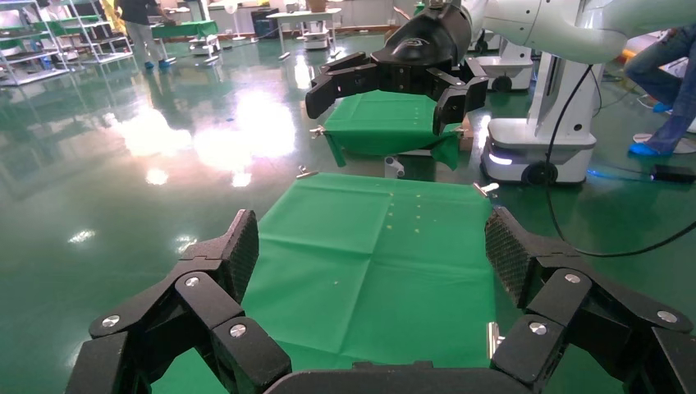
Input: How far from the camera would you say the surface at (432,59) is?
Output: ~13.2 inches
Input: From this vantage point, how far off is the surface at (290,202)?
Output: ~41.2 inches
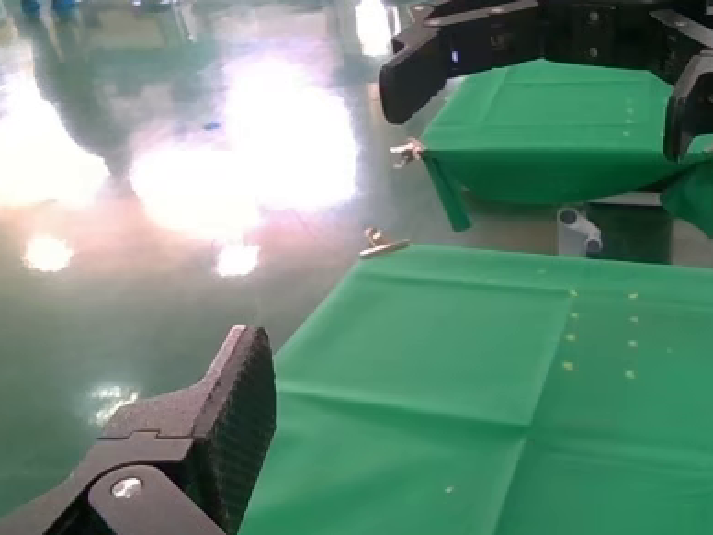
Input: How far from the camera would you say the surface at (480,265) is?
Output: ~43.9 inches
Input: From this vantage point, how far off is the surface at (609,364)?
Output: ~35.4 inches
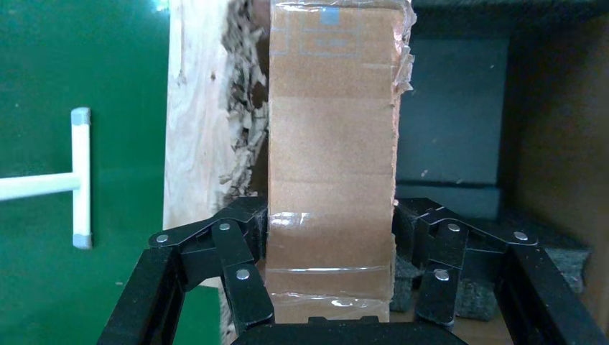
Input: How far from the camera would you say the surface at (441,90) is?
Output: ~14.1 inches
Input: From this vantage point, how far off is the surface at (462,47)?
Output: ~13.7 inches
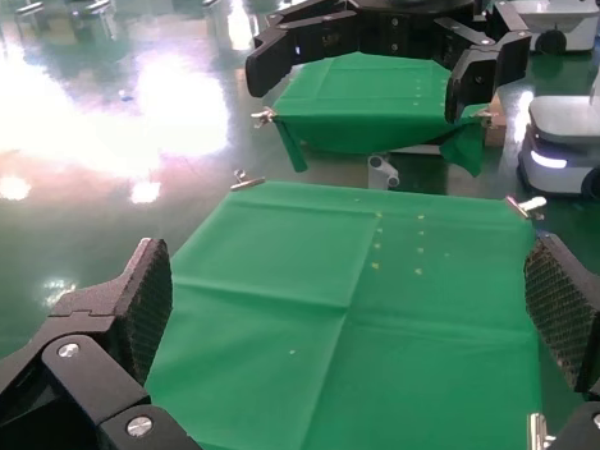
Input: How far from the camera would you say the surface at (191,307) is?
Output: ~33.8 inches
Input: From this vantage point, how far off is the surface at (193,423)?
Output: ~26.8 inches
